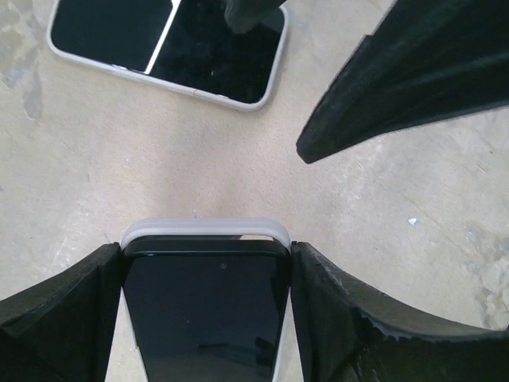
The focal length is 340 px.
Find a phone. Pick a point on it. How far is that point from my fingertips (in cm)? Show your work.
Where the fingertips would meet: at (209, 252), depth ≈ 14.8 cm
Phone: at (165, 43), depth ≈ 22.2 cm
Ahead = object depth − fingertip depth = 22.2 − 14.8 = 7.4 cm
Right of the fingertips ≈ -3.3 cm
Down from the fingertips ≈ -12.3 cm
Distance = √(ahead² + right² + down²) = √(7.4² + (-3.3)² + (-12.3)²) = 14.7 cm
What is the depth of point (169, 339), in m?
0.154
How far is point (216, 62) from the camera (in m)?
0.223
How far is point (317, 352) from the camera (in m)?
0.106
